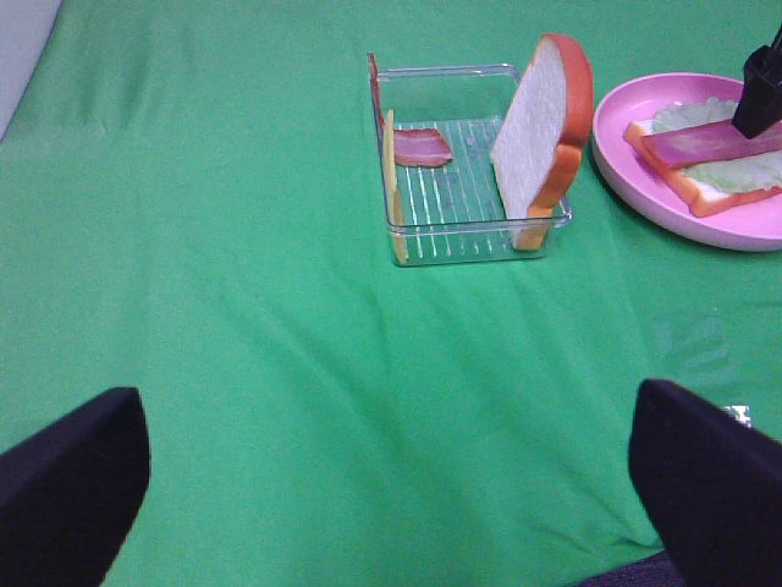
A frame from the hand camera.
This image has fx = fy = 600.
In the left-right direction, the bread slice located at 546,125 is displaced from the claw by 11 cm right.
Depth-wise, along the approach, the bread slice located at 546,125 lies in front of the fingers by 32 cm.
